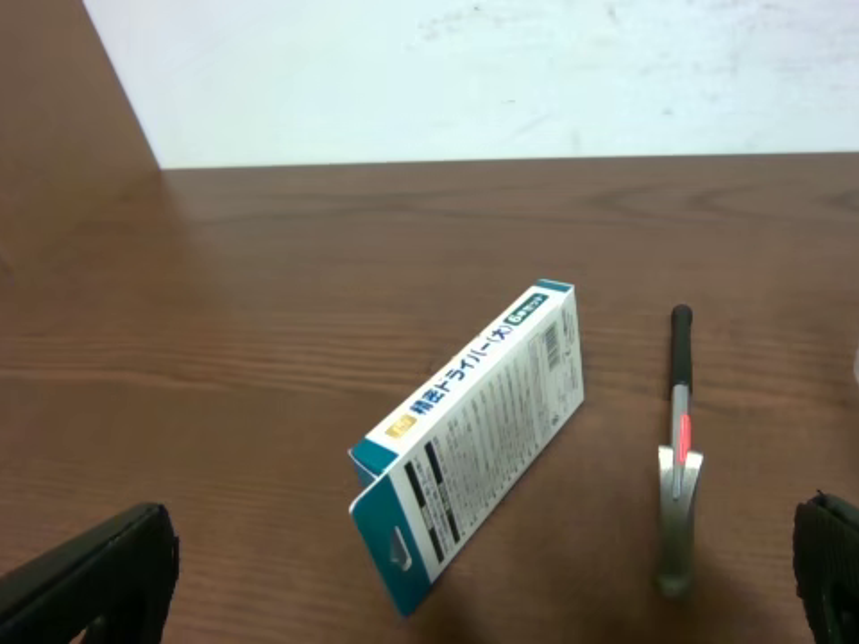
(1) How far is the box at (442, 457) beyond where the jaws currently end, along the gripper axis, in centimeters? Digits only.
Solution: 11.2
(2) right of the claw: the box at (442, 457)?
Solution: No.
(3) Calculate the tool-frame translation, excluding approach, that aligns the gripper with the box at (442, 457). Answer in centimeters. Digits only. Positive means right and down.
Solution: [-2.4, 7.7]
